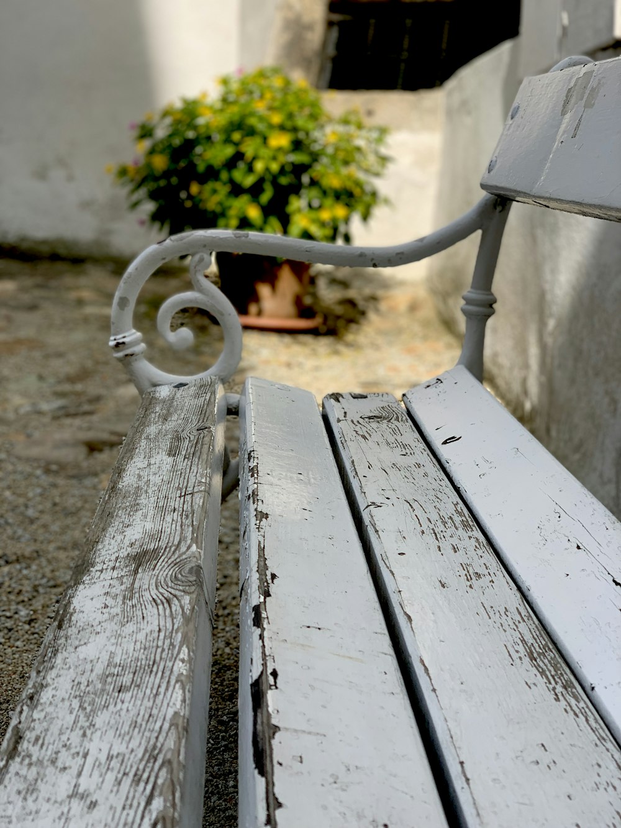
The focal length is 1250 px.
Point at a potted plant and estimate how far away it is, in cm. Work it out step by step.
Position in the image: (257, 177)
Edges: (115, 167), (381, 199)
Size in the image = sqrt((381 - 115)^2 + (199 - 167)^2) = 268 px
Actual size: about 62.9 cm
Distance = focal length * actual size / size in the image = 1250 * 62.9 / 268 = 293.4 cm
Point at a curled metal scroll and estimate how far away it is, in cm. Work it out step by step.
Position in the image: (216, 298)
Edges: (113, 328), (498, 205)
Size in the image = sqrt((498 - 113)^2 + (328 - 205)^2) = 404 px
Actual size: about 51.1 cm
Distance = focal length * actual size / size in the image = 1250 * 51.1 / 404 = 158.1 cm
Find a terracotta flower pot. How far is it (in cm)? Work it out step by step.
Position in the image: (266, 288)
Edges: (218, 266), (312, 309)
Size in the image = sqrt((312 - 218)^2 + (309 - 266)^2) = 103 px
Actual size: about 24.3 cm
Distance = focal length * actual size / size in the image = 1250 * 24.3 / 103 = 294.9 cm
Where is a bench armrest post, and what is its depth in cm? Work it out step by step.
Position in the image: (482, 290)
Edges: (471, 373), (498, 199)
Size in the image = sqrt((498 - 471)^2 + (373 - 199)^2) = 176 px
Actual size: about 23.3 cm
Distance = focal length * actual size / size in the image = 1250 * 23.3 / 176 = 165.5 cm
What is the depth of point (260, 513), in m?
1.305
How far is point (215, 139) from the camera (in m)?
2.959
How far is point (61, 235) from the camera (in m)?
3.728
